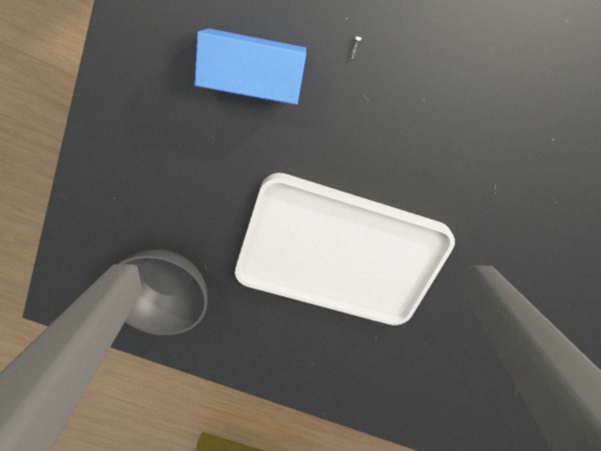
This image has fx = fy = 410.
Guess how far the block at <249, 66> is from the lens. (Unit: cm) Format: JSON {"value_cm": 35.3}
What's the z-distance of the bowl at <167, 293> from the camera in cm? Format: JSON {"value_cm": 52.7}
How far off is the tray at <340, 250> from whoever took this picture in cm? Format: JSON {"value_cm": 49.5}
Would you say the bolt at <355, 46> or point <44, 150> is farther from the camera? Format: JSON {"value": "point <44, 150>"}
